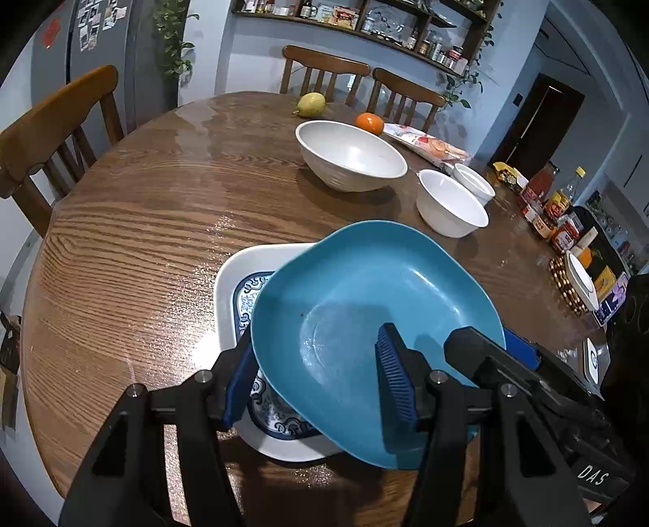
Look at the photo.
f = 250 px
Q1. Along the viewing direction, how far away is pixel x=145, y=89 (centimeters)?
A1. Approx. 68.8cm

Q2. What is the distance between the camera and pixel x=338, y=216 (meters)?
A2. Approx. 0.266m

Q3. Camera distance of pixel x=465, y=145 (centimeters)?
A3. Approx. 140.1cm

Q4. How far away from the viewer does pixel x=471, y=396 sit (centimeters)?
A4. Approx. 6.5cm

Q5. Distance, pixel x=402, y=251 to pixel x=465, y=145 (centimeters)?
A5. Approx. 176.0cm

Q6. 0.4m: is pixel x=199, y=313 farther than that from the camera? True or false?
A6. False

